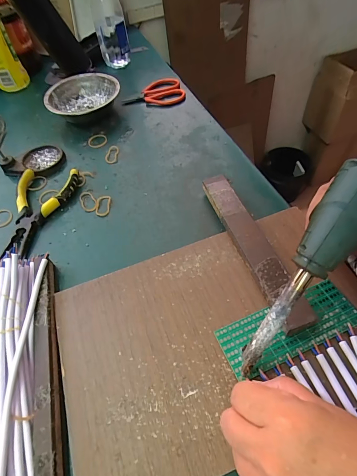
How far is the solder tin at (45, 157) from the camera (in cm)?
46.5
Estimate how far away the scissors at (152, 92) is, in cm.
54.2
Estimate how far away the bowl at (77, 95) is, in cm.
52.2
